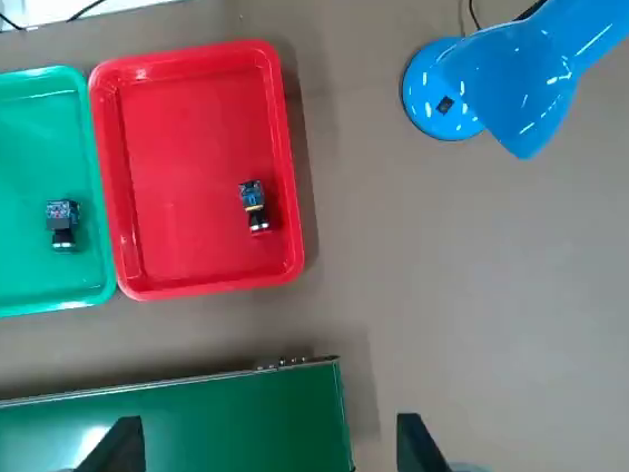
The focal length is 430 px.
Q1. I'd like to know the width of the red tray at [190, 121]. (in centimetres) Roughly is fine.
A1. 26 cm.

